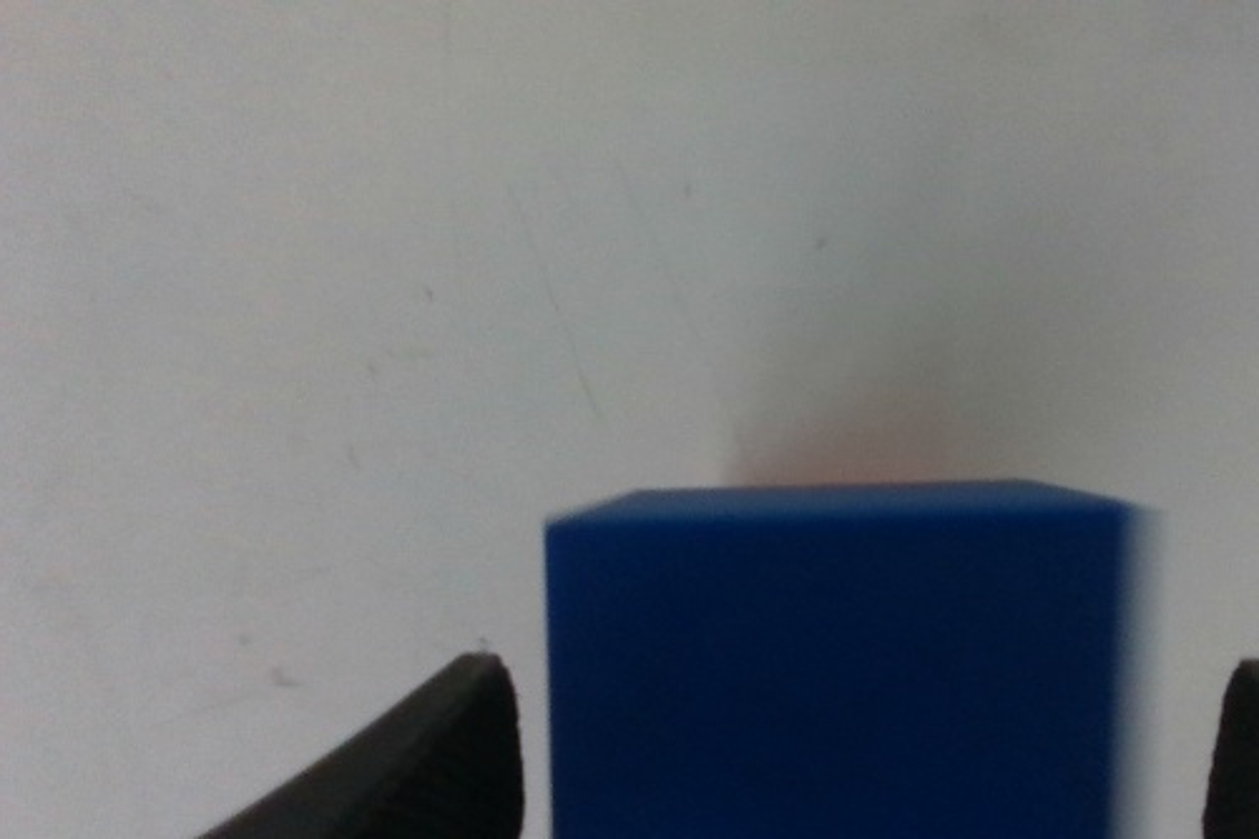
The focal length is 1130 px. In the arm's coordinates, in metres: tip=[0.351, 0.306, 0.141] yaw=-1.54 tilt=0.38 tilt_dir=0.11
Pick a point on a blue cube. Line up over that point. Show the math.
Blue cube: pixel (843, 692)
Going straight down, the gripper lands at: (856, 705)
Gap right in the picture ≈ -0.002 m
Gap up in the picture ≈ 0.002 m
Picture right, in the arm's axes = (cos(yaw), sin(yaw)) = (cos(-1.54), sin(-1.54)) = (0.031, -1.000)
Picture up, in the arm's axes = (-sin(yaw), cos(yaw)) = (1.000, 0.031)
Move = gap right · picture right + gap up · picture up = -0.002 · (0.031, -1.000) + 0.002 · (1.000, 0.031) = (0.002, 0.002) m
Goal = tip + move = (0.351, 0.306) + (0.002, 0.002) = (0.353, 0.308) m
Length of the move = √(0.002² + 0.002²) = 0.003 m
Lined up to begin with (within 0.02 m)? 0.003 < 0.02, so yes
